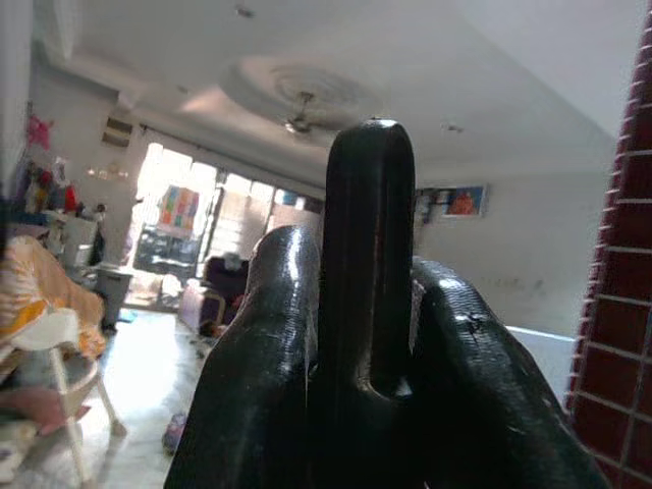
[request] Estimate the distance between the camera and the spot at pixel (347, 258). Report lengths in cm.
[reply] 7.0 centimetres
[request] The spot at pixel (578, 341) is less than 30 centimetres from camera, true?
[reply] no
[request] What's the range from the camera to the spot at pixel (386, 265) (cm)?
[reply] 6.9 centimetres
[request] Determine whether the spot at pixel (623, 446) is located at a distance greater than 80 centimetres from the camera.
[reply] no
[request] Camera distance of the spot at pixel (395, 169) (cm)?
[reply] 7.4 centimetres
[request] How far is the spot at pixel (332, 423) from where the picture was taken (cm)?
[reply] 6.7 centimetres
[request] Need depth of the spot at pixel (371, 233) from the camera. Report lengths in cm.
[reply] 7.0 centimetres
[request] What's the as-the-crow-flies distance from the spot at pixel (386, 265) to the spot at pixel (347, 258) (cm)?
[reply] 0.7 centimetres
